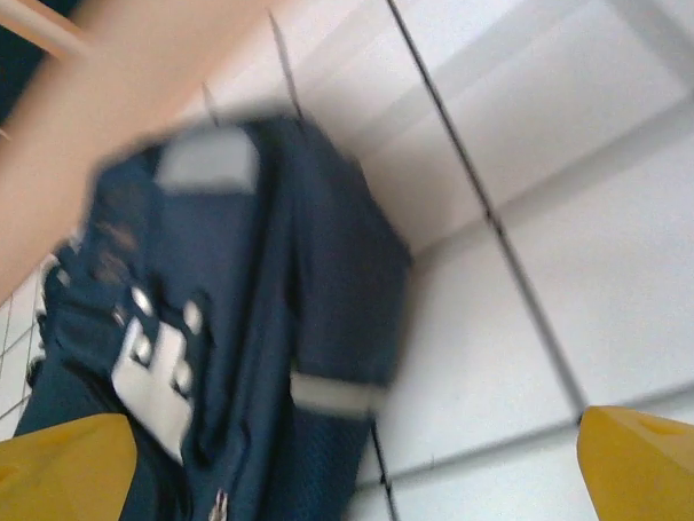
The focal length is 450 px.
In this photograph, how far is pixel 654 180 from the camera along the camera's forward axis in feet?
0.611

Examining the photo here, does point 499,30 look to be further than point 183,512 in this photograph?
Yes

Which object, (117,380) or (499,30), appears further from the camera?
(117,380)

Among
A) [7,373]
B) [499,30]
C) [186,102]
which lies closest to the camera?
[499,30]

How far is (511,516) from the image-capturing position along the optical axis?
183 millimetres

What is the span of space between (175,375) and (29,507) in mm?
198

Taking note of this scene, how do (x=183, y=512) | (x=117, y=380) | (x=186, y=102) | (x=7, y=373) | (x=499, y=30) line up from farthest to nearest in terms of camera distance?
(x=7, y=373) > (x=186, y=102) > (x=117, y=380) > (x=499, y=30) > (x=183, y=512)

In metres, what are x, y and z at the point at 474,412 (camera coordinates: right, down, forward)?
(0.058, 0.069, 0.205)

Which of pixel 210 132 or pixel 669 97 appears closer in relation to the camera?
pixel 669 97

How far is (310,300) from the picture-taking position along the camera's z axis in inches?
7.92

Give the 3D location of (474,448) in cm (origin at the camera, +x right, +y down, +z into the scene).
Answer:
(5.7, 8.4, 20.0)

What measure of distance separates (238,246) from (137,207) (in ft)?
0.479

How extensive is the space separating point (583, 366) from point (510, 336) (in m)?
0.032

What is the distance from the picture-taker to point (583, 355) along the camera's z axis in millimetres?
184

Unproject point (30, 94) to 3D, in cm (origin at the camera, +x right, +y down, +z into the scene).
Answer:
(-33.2, -17.4, 46.9)

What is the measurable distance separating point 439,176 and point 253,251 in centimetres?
11.0

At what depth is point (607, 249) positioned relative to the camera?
0.622ft

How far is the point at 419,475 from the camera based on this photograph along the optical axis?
21.2 centimetres

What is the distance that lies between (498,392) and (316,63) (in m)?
0.279

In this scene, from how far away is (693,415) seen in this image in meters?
0.157

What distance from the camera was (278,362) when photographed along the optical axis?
0.211m

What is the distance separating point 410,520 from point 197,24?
18.10 inches

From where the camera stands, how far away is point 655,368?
168 mm
